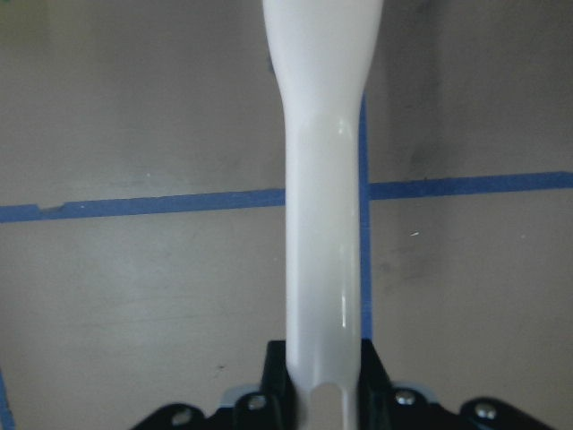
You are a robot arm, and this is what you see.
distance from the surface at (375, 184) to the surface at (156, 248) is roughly 13.6 cm
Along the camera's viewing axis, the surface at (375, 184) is 23.8 cm out.
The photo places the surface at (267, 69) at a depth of 22.4 cm.
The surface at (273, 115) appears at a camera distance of 22.9 cm.
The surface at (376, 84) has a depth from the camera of 22.5 cm.
